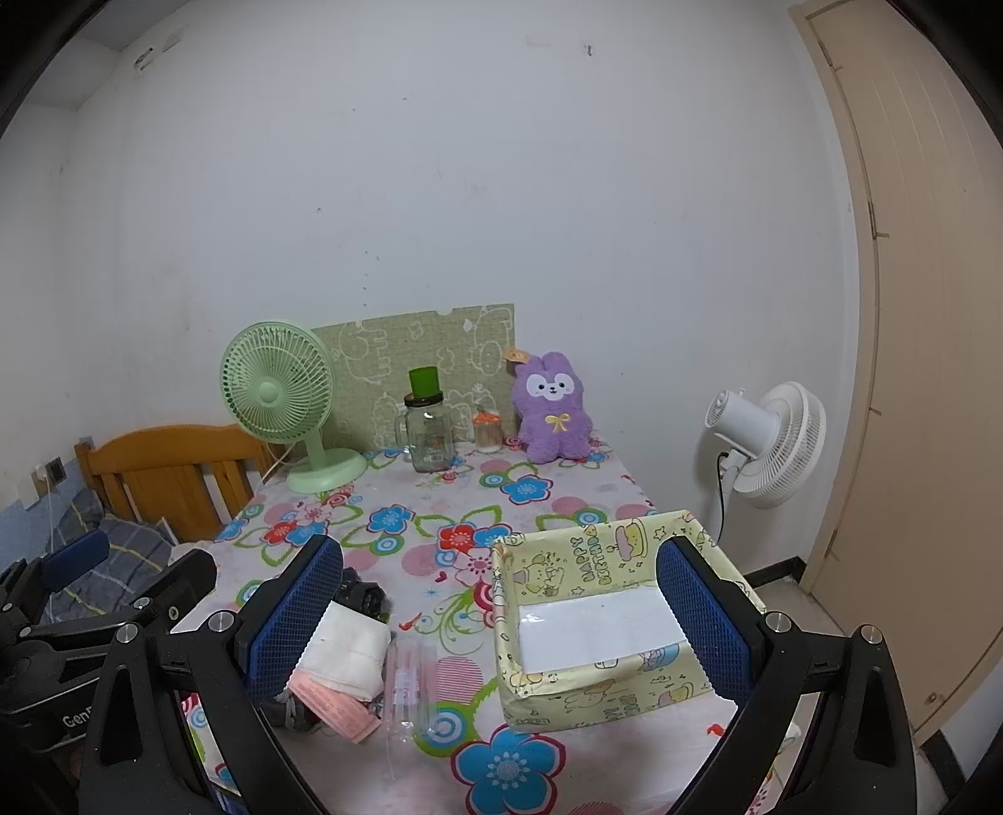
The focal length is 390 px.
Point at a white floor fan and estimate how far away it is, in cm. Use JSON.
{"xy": [771, 439], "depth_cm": 65.7}
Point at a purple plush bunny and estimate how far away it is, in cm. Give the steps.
Position in the image: (552, 408)
Edge pixels: (518, 414), (583, 402)
Apparent size = √((583 − 518)² + (414 − 402)²) = 66 px
True size ≈ 12.4 cm
Depth = focal length × true size ÷ apparent size = 390 × 12.4 ÷ 66 = 73.3 cm
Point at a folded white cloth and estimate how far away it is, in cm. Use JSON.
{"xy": [348, 649], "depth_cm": 27.9}
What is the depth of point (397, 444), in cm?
83.4
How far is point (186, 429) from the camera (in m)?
0.746
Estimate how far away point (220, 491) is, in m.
0.813
